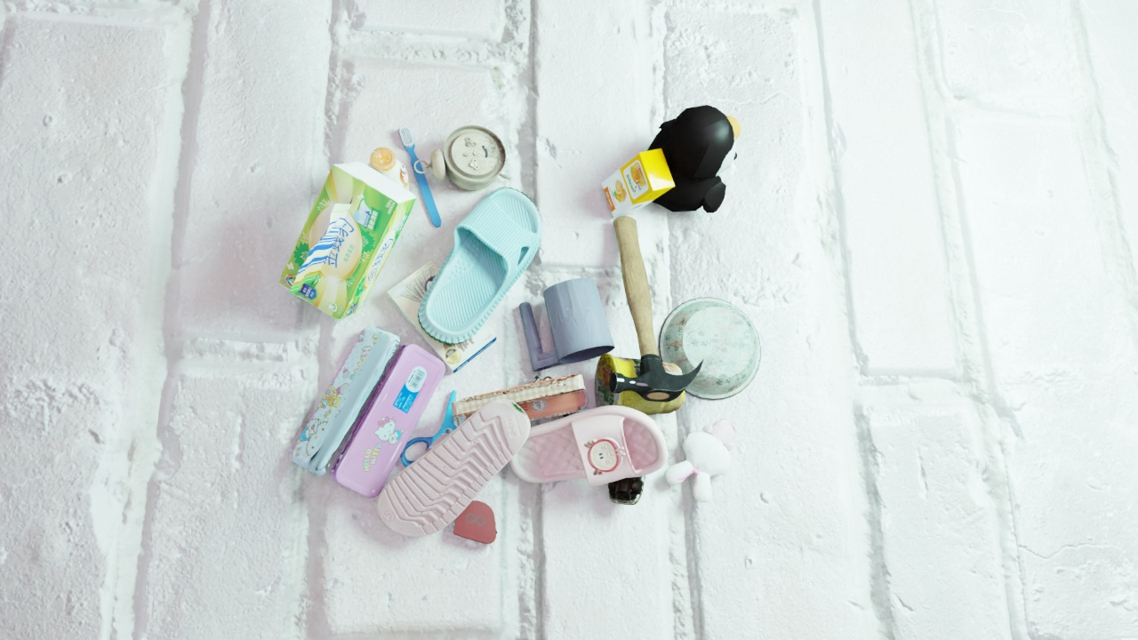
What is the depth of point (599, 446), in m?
1.069
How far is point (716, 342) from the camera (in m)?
1.185
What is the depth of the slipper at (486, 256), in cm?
116.1
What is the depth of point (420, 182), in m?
1.216
